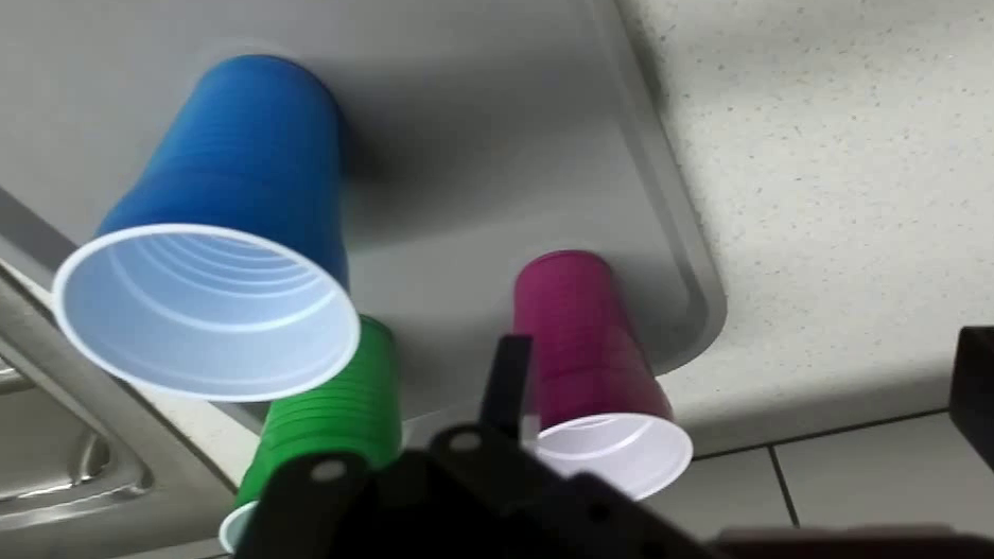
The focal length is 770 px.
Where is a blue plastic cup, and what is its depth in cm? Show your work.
Position in the image: (204, 306)
Edges: (151, 385), (339, 133)
Apparent span = √((339 − 151)² + (385 − 133)²) = 314 px
True span ≈ 12.0 cm
Depth = focal length × true span / apparent span = 770 × 12.0 / 314 = 29.4 cm
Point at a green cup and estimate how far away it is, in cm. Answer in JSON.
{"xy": [335, 419], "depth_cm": 38.0}
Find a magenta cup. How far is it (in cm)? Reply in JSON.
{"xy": [595, 353], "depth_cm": 36.8}
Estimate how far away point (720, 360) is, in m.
0.537
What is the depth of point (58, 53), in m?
0.305
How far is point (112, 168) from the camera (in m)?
0.347
